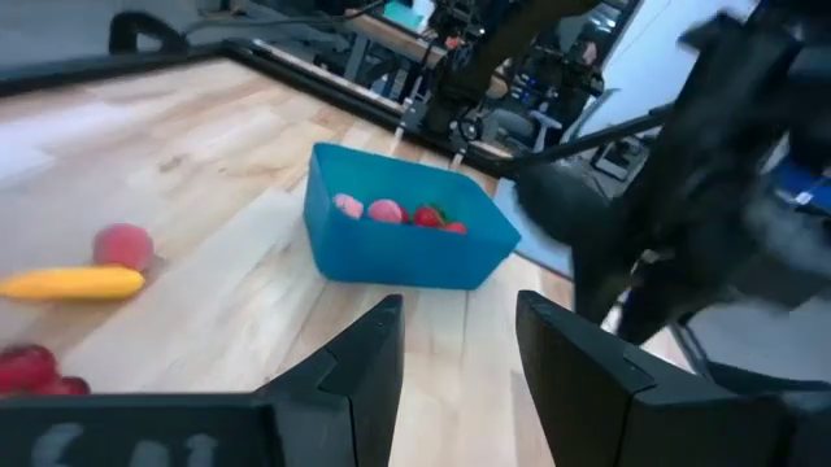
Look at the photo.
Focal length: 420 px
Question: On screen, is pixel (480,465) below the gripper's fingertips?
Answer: Yes.

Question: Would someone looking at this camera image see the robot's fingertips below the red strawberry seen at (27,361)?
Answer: No.

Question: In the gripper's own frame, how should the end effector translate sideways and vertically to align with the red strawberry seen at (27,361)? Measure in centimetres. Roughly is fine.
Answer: Left 19 centimetres, then down 6 centimetres.

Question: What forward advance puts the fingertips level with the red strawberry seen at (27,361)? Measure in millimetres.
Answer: About 64 millimetres.

